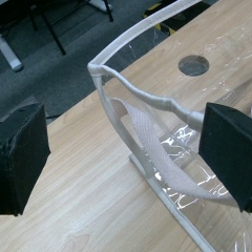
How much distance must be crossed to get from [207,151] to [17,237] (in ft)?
0.935

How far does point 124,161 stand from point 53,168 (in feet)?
0.352

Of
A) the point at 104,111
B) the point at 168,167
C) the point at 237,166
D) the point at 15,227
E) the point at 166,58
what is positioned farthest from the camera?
the point at 166,58

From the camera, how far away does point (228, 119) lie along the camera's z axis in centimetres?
9.1

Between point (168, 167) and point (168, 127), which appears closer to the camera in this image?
point (168, 167)

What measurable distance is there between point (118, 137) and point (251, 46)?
0.927ft

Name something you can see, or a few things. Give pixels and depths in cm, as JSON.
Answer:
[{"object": "white strap", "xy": [162, 158], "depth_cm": 18.3}]

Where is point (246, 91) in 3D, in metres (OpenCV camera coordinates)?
(0.181, -0.052, 0.354)

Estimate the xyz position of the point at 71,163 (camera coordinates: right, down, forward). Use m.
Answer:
(-0.080, 0.055, 0.332)

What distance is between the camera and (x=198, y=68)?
394 millimetres

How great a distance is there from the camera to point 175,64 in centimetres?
40.6

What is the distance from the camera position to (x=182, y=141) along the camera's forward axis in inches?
12.77

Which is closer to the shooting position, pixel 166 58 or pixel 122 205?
pixel 122 205

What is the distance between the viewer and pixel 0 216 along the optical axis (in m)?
0.301

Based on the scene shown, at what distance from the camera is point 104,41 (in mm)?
1462

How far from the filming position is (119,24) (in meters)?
1.529

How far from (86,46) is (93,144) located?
1.262 metres

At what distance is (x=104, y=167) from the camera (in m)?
0.322
